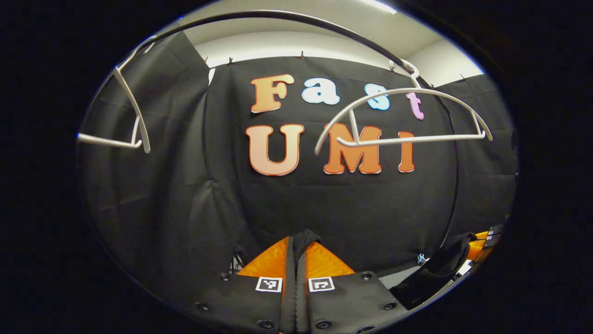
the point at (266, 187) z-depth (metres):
0.821
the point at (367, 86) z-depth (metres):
0.752
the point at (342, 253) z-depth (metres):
0.803
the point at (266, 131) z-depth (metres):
0.782
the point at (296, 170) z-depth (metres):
0.791
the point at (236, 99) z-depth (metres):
0.789
